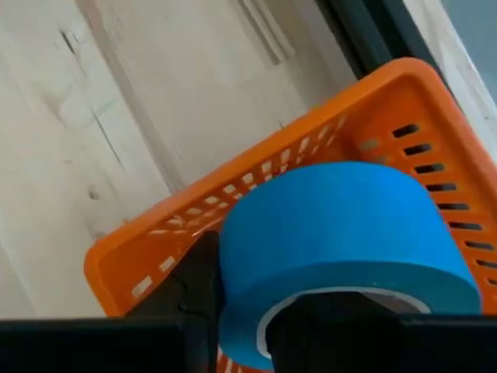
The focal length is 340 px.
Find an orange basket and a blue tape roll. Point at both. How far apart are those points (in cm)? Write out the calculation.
Orange basket: pixel (392, 123), depth ≈ 11.0 cm
Blue tape roll: pixel (338, 228), depth ≈ 7.0 cm
Gap in the image plane ≈ 4.4 cm
Depth gap = 11.0 - 7.0 = 4.0 cm
Distance = √(gap in the image plane² + depth gap²) = √(4.4² + 4.0²) = 5.9 cm
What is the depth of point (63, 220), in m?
0.16
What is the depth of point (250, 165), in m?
0.09
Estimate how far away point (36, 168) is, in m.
0.16
